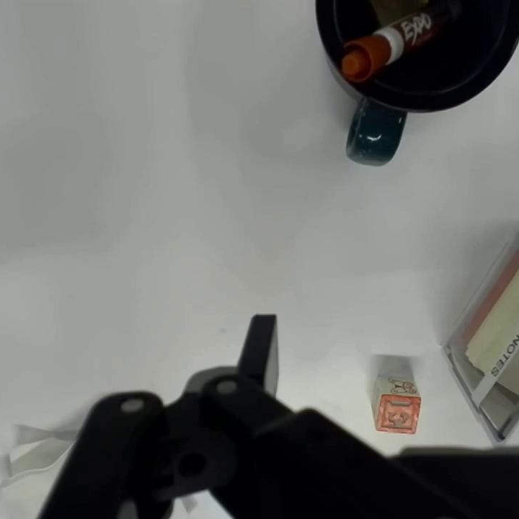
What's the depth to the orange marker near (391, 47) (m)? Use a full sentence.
From the viewpoint of this photo, the orange marker near (391, 47) is 0.266 metres away.

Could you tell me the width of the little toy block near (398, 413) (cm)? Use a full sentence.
The width across the little toy block near (398, 413) works out to 3.4 centimetres.

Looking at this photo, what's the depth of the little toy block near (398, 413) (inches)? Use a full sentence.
From where the picture was taken, the little toy block near (398, 413) is about 15.2 inches away.

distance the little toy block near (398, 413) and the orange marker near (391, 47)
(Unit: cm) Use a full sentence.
distance from the little toy block near (398, 413) to the orange marker near (391, 47) is roughly 25.0 centimetres

